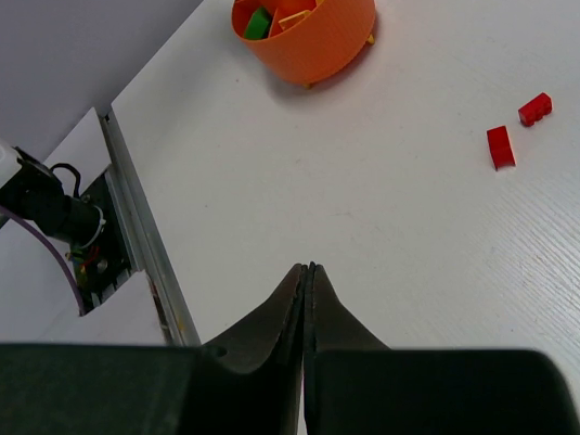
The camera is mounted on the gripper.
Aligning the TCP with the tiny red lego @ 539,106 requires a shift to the right.
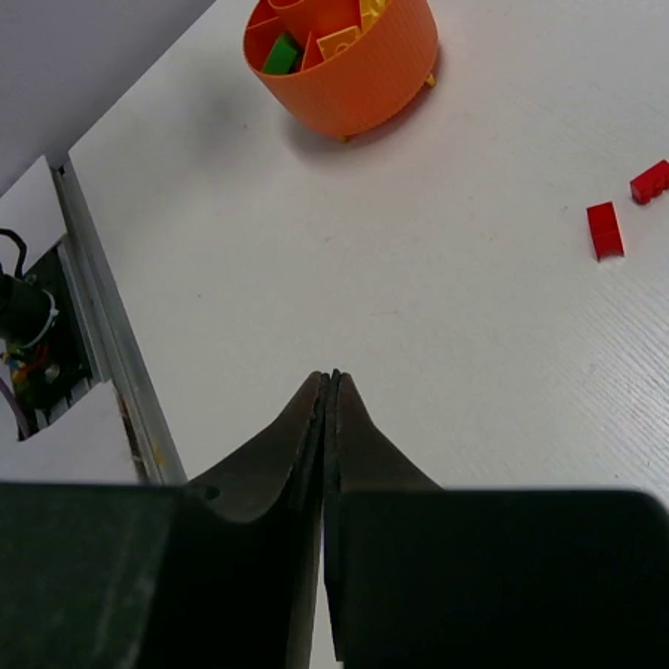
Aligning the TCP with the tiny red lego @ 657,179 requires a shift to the right.
